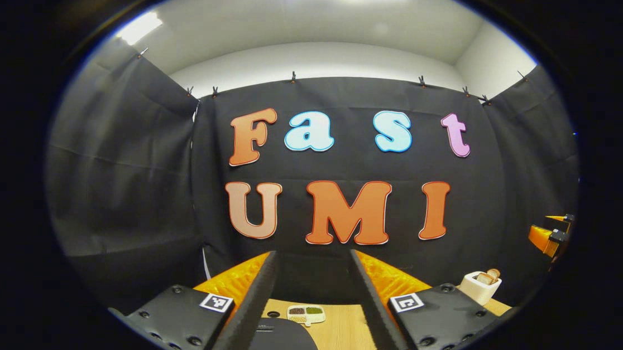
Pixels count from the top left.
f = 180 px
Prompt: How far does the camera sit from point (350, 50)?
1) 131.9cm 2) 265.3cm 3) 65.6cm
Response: 1

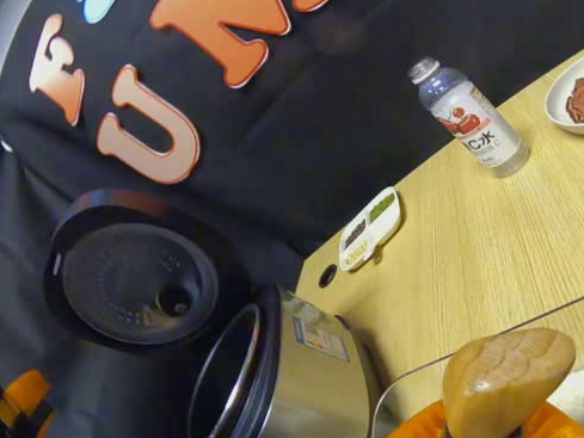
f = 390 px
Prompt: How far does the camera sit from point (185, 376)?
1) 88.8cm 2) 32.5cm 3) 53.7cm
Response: 3

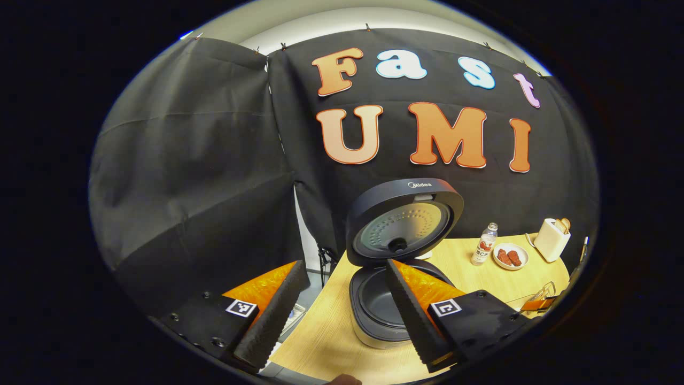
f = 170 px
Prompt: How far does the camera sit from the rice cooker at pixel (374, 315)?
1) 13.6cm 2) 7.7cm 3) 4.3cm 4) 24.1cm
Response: 4

